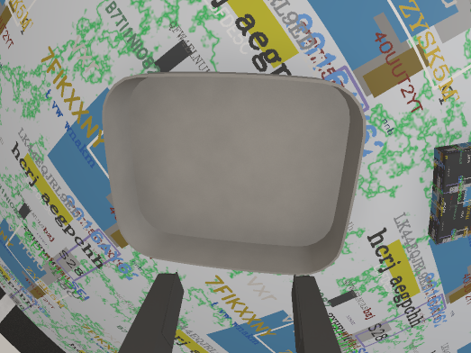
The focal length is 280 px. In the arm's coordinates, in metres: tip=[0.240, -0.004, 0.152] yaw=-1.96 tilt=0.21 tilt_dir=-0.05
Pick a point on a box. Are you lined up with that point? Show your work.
Box: at (460, 190)
Going straight down, the gripper lands at: (260, 164)
Gap right in the picture ≈ 0.178 m
Gap up in the picture ≈ -0.011 m
Picture right, in the arm's axes = (cos(yaw), sin(yaw)) = (cos(-1.96), sin(-1.96)) = (-0.379, -0.925)
Picture up, in the arm's axes = (-sin(yaw), cos(yaw)) = (0.925, -0.379)
Move = gap right × picture right + gap up × picture up = 0.178 × (-0.379, -0.925) + (-0.011) × (0.925, -0.379) = (-0.078, -0.160) m
New position = tip + move = (0.240, -0.004) + (-0.078, -0.160) = (0.162, -0.164) m
Length of the move = √((-0.078)² + (-0.160)²) = 0.178 m
Lined up (within 0.02 m)? 0.178 ≥ 0.02, so no
